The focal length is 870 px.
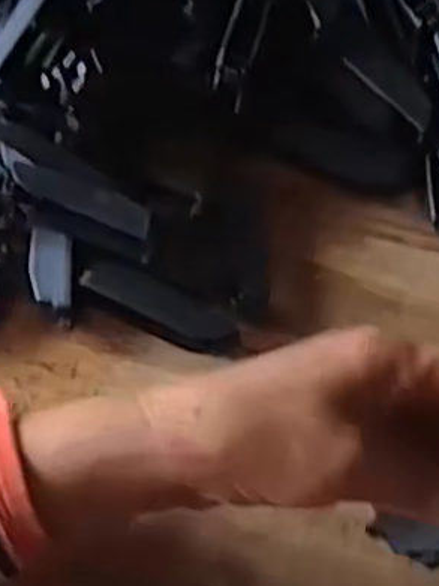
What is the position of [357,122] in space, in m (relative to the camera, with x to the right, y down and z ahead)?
(0.064, -0.078, 0.405)

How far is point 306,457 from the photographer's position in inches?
10.41

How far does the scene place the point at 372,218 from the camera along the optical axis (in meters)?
0.409

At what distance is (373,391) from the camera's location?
0.904ft

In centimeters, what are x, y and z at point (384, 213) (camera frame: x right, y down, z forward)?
(7.7, -3.7, 40.9)

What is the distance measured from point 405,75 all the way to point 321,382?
0.191 meters

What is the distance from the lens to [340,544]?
34.7 cm

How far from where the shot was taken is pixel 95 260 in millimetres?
380

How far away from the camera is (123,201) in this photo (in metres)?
0.368

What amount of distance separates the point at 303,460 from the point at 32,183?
17.7cm

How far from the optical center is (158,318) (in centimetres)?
37.6

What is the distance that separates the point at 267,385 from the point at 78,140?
6.22 inches

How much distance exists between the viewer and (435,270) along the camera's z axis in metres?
0.402

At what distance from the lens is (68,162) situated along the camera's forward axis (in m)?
0.399

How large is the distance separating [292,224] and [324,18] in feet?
0.306

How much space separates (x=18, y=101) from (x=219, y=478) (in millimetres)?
208

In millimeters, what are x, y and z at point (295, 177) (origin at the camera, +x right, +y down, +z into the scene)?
(36, -53, 409)

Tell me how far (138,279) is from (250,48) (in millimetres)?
114
